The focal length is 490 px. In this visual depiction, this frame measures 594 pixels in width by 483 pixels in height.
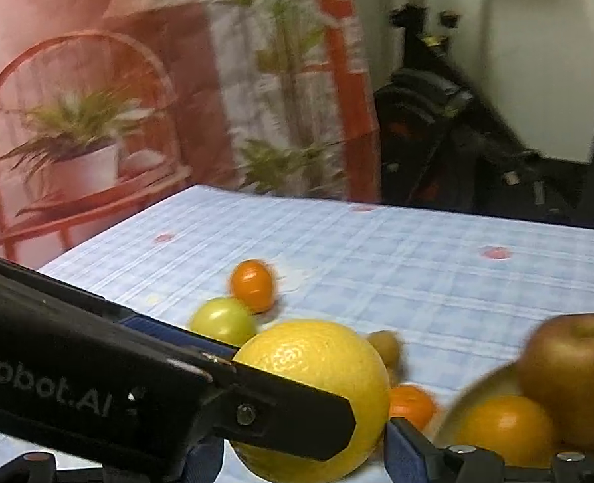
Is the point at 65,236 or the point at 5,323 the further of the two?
the point at 65,236

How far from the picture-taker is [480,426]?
178 mm

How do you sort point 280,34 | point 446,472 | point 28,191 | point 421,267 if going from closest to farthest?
point 446,472
point 421,267
point 28,191
point 280,34

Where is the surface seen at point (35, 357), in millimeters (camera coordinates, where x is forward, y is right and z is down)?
(61, -36, 15)

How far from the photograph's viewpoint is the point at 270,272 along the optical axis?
0.365m

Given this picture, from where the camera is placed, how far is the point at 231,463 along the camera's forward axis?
232 millimetres

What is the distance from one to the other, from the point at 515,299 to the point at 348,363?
0.241m

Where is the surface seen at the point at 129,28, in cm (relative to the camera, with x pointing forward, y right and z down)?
(90.0, -33.5, -43.7)

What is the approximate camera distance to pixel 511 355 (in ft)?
0.901

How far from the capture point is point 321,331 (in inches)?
5.69

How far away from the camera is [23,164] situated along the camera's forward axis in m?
0.862

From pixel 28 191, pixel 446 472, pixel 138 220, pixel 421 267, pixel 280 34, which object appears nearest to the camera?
pixel 446 472

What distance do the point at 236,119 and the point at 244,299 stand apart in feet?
2.636

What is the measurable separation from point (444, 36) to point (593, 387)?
44.74 inches

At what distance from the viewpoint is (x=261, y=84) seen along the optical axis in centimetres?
108.9

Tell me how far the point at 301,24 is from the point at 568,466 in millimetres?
1157

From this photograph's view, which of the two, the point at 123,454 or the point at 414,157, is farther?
the point at 414,157

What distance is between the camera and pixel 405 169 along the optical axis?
1.336 metres

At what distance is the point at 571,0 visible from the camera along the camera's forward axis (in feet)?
3.347

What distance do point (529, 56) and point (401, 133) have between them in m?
0.434

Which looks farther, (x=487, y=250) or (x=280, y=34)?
(x=280, y=34)

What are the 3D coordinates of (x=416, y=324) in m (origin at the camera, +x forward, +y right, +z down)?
(0.322, 0.080, 0.055)

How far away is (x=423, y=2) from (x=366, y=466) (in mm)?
1196
